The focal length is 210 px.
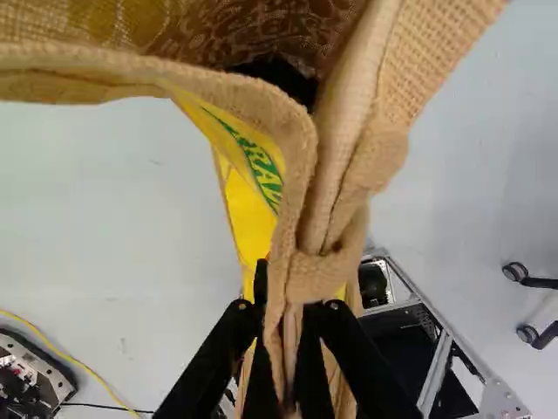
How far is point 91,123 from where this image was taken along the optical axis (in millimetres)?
662

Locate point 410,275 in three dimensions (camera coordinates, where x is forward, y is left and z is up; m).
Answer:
(0.835, -0.498, -0.232)

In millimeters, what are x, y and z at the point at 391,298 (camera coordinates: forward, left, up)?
(727, -370, -281)

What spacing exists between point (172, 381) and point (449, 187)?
152.0 centimetres

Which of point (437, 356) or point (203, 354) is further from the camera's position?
point (437, 356)

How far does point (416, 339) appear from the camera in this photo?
45.7 cm

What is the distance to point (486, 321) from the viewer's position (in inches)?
34.99

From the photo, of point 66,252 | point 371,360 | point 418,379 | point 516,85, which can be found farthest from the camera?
point 66,252

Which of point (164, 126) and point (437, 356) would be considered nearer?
point (437, 356)

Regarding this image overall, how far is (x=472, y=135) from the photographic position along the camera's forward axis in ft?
2.133

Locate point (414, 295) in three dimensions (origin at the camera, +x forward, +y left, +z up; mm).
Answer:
(501, -310, -188)

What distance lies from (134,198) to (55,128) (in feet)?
1.061

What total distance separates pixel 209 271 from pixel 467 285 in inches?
40.77

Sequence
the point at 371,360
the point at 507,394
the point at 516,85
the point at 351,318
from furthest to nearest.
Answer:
the point at 516,85 → the point at 507,394 → the point at 351,318 → the point at 371,360

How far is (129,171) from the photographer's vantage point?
710mm

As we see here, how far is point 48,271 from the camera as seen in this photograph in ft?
2.786

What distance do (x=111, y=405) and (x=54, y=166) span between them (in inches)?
52.29

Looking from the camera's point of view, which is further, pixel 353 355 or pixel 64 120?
pixel 64 120

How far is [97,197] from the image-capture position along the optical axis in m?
0.742

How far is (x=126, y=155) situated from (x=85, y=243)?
407 mm

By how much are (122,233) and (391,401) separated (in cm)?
96.5

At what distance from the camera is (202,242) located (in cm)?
79.3

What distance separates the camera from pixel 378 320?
19.89 inches
